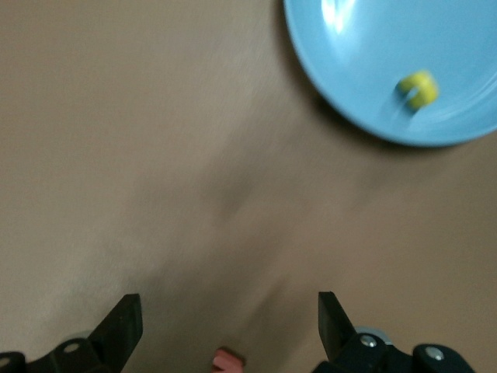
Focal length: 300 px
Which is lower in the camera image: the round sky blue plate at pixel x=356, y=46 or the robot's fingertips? the robot's fingertips
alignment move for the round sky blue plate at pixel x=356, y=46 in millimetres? right: 85 mm; up: 152 mm
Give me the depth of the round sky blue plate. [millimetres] 208 mm
